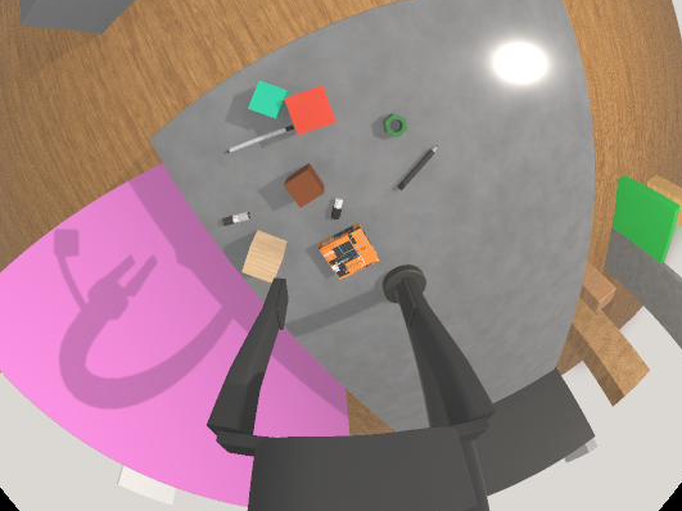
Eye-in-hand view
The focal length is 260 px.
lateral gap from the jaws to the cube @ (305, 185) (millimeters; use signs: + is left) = 45
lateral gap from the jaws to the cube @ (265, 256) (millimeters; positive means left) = 115
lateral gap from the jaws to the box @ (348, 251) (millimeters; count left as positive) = -22
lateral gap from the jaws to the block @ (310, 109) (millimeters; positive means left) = 34
